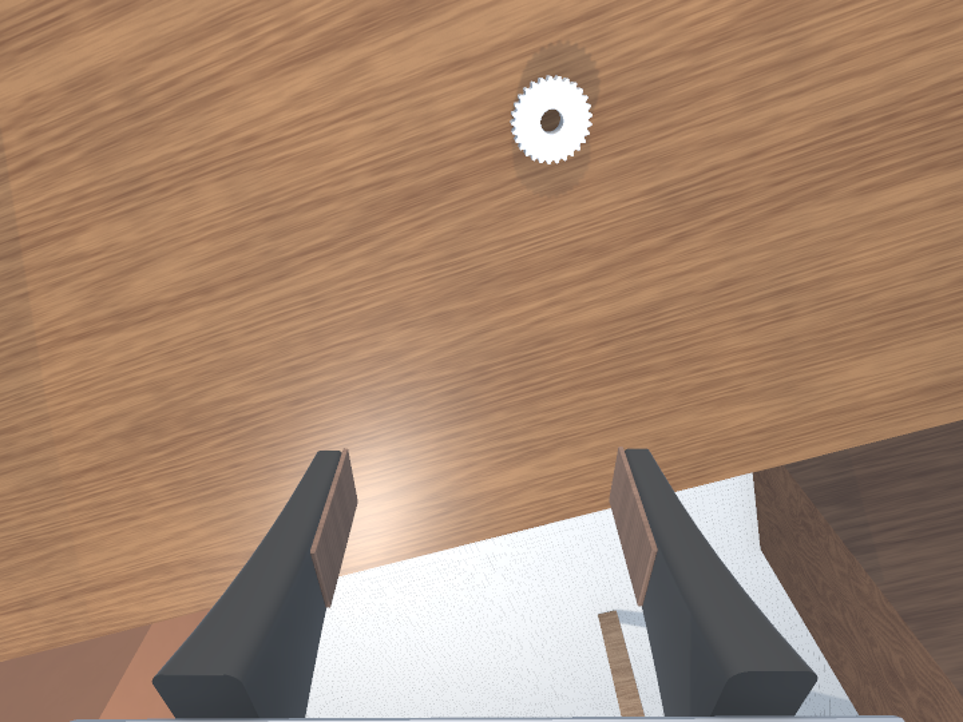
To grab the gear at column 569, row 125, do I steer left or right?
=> Right.
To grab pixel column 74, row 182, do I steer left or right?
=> Left.
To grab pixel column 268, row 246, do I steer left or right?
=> Left.
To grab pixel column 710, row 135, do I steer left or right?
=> Right.
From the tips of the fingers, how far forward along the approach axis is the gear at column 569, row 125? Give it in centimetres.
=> 26.7 centimetres.
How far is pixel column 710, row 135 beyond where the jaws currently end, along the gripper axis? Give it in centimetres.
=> 28.2 centimetres.
